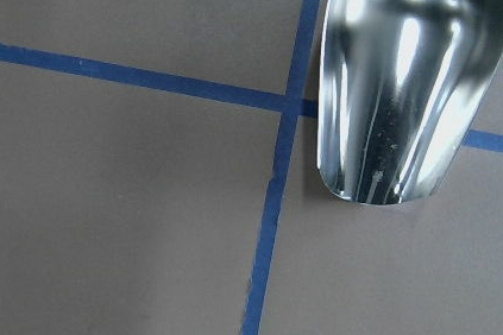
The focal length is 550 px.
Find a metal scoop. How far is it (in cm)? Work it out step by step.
Location: (420, 16)
Opposite edges: (321, 68), (491, 77)
Size in pixels = √((491 − 321)² + (77 − 68)²) = 170 px
Actual size ≈ 9.0 cm
Distance = focal length × actual size ÷ size in pixels = 550 × 9.0 ÷ 170 = 29.1 cm
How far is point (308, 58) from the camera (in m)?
0.33
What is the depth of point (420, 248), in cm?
32.8
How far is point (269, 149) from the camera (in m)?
0.33
